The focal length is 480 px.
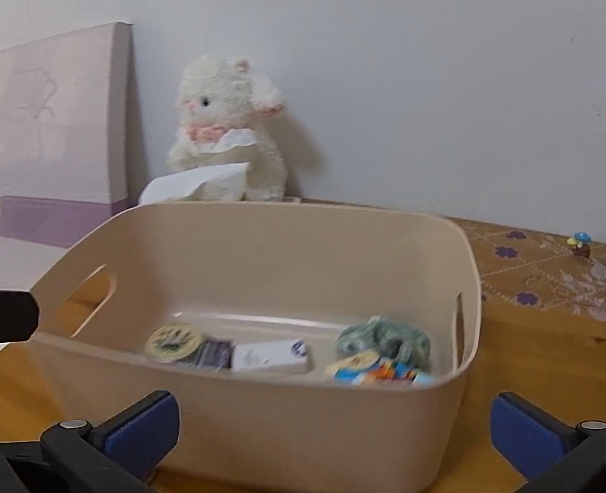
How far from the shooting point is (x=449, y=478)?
11.46 inches

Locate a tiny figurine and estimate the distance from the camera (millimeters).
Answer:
(580,243), 546 millimeters

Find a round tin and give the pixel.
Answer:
[173,341]

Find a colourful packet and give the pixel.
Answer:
[378, 372]

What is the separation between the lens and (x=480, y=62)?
0.550 metres

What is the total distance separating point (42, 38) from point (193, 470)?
0.850 meters

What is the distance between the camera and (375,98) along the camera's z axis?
24.55 inches

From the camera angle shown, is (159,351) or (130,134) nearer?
(159,351)

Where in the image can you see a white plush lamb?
(231, 133)

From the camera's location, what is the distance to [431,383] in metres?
0.211

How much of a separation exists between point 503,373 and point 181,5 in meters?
0.655

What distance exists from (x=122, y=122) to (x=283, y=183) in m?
0.299

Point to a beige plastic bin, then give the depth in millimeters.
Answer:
[280,445], 247 millimeters

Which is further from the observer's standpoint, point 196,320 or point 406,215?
point 196,320

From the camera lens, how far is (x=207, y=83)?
1.941 ft

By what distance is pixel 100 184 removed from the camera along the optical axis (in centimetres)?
74.5

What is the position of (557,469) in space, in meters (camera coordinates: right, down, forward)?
(0.043, 0.037, 0.068)

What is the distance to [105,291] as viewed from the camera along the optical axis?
1.732ft

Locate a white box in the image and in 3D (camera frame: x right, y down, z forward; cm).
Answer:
(274, 356), at (-2.4, 8.9, 38.7)

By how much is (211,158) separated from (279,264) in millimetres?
232

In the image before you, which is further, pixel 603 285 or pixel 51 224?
pixel 51 224

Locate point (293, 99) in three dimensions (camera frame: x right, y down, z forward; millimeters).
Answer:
(-15, -207, 667)

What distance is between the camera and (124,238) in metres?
0.416
